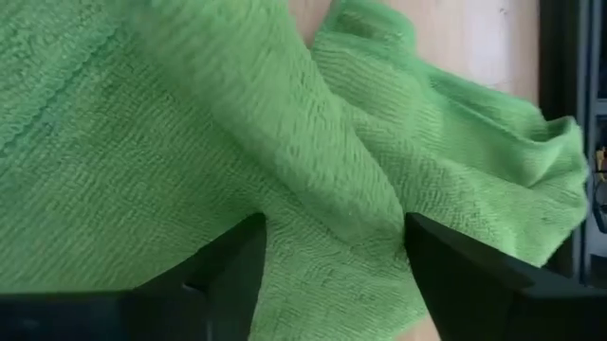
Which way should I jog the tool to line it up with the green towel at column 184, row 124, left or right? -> I'm going with left.
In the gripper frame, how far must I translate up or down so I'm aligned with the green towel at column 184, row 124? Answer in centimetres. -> Target offset 3.7 cm up.
